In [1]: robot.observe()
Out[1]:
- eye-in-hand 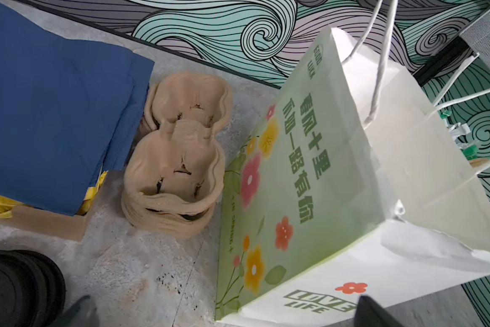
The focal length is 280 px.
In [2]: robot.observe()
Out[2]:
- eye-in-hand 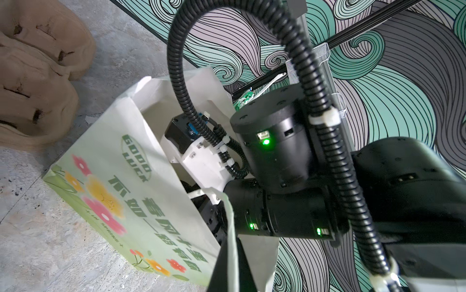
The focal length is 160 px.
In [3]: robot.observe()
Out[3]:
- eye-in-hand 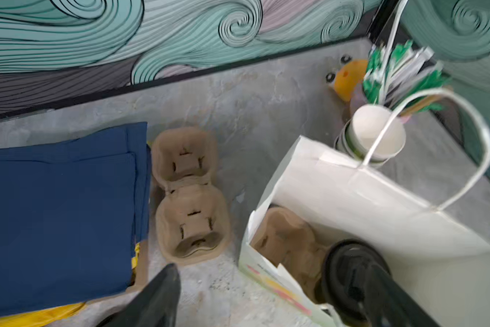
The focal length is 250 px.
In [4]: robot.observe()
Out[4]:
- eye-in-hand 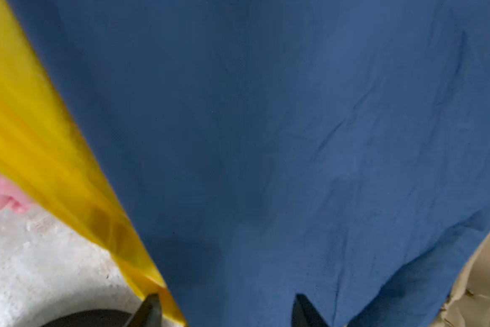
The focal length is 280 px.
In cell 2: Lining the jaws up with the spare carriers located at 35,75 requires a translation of 254 millimetres to the left and 74 millimetres up.
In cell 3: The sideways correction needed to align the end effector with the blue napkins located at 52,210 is 322 millimetres to the left.
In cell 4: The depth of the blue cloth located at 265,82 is 109 millimetres.
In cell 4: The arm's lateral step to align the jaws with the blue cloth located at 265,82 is 16 millimetres to the right.
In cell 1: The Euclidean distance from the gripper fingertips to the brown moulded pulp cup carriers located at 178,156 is 267 millimetres.
